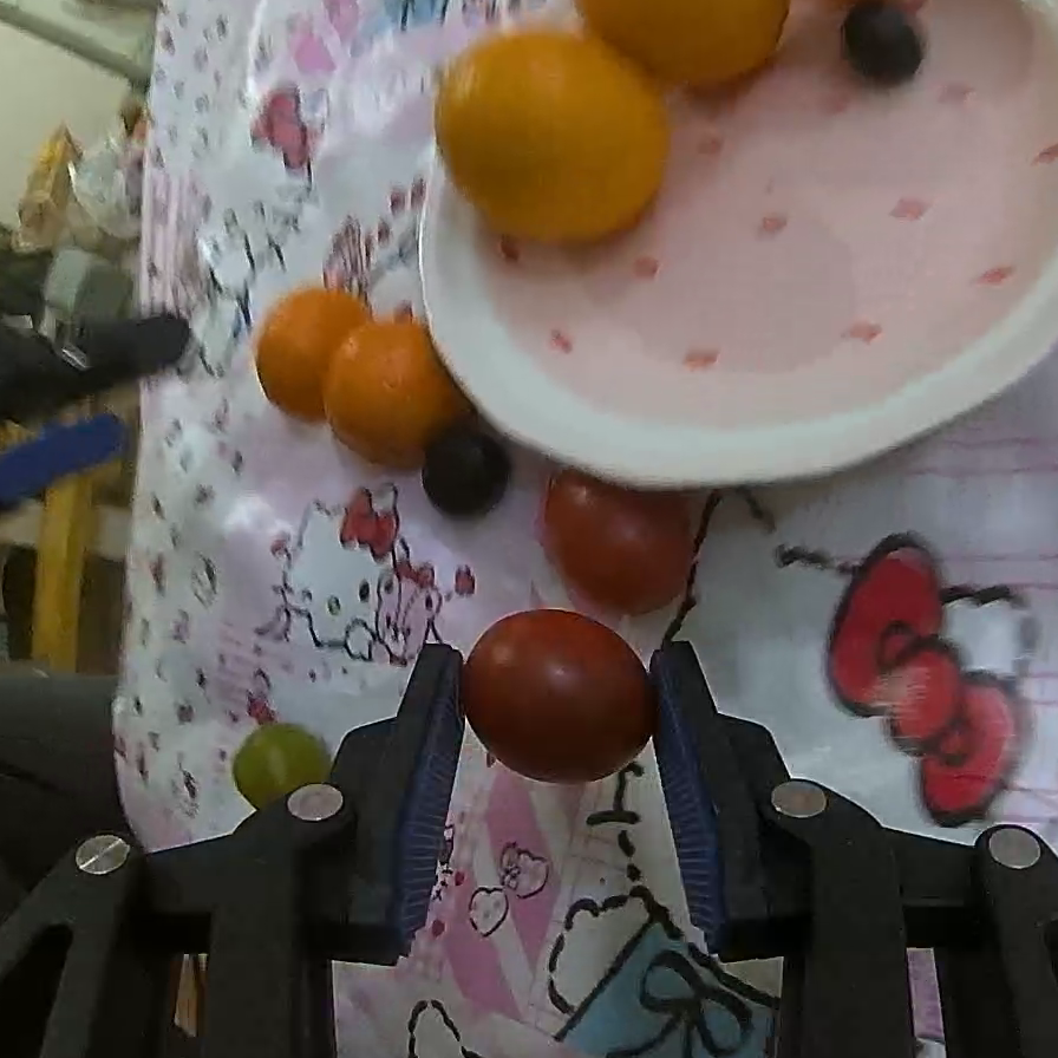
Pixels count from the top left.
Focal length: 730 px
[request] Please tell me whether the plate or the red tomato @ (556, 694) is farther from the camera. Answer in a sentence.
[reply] That's the plate.
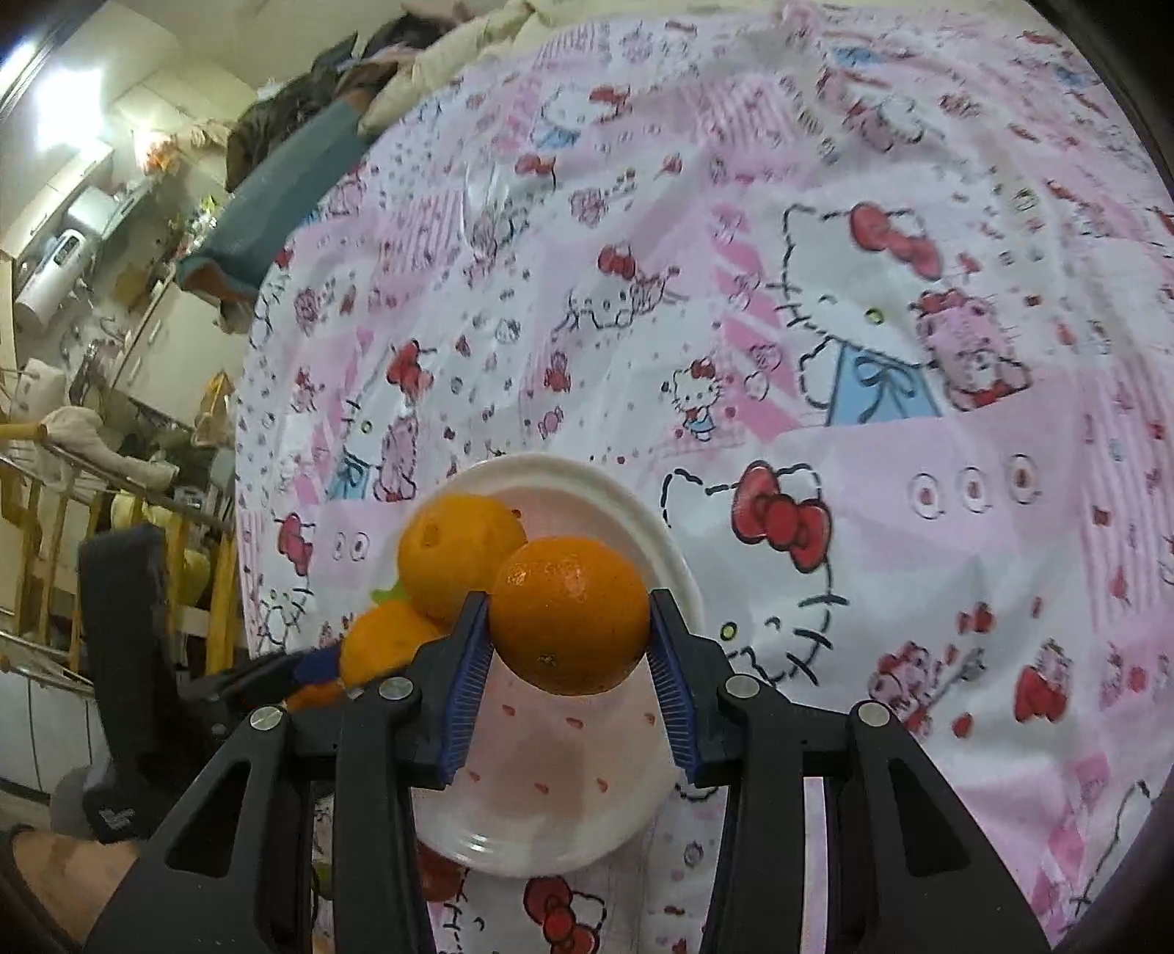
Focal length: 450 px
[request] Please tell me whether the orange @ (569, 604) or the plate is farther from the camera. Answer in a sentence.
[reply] That's the plate.
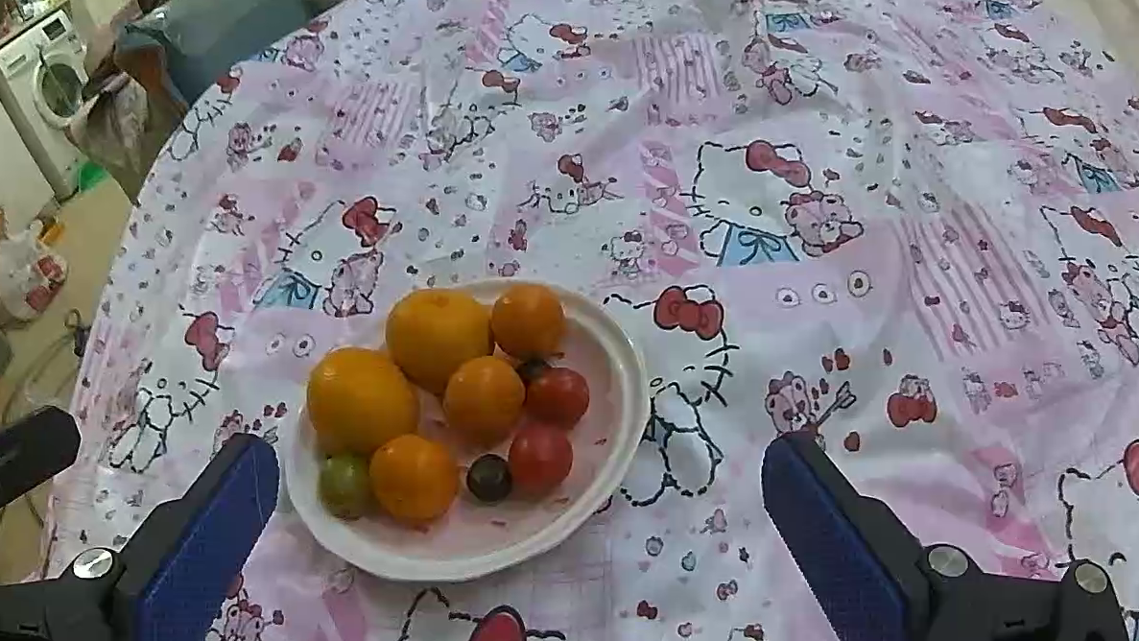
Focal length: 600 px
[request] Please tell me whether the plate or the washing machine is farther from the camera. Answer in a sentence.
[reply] That's the washing machine.
